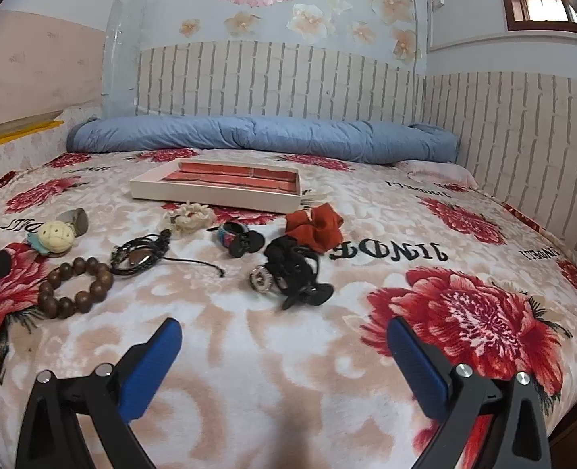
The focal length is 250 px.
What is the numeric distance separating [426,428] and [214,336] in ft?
0.541

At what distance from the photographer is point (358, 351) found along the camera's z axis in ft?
0.549

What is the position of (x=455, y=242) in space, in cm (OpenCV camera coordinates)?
(32.2, 1.1, 39.9)

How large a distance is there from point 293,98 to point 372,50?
2.033 ft

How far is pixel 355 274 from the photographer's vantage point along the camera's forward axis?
0.275 m

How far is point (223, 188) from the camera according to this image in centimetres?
40.4

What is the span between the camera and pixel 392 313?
0.209 m

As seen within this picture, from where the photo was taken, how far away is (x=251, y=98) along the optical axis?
1280 mm

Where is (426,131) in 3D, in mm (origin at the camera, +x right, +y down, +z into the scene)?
(717, -541, 1072)

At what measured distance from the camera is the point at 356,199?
542mm

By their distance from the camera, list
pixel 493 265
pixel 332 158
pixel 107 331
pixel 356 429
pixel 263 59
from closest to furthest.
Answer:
pixel 356 429
pixel 107 331
pixel 493 265
pixel 332 158
pixel 263 59

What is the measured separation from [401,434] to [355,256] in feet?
0.756

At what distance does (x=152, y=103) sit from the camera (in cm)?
121.4

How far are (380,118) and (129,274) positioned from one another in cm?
158.2

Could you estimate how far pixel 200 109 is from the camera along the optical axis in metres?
1.278

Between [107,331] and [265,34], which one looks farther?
[265,34]

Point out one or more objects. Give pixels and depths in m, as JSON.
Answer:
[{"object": "floral blanket", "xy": [266, 388], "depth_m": 0.131}]

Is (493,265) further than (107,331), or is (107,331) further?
(493,265)
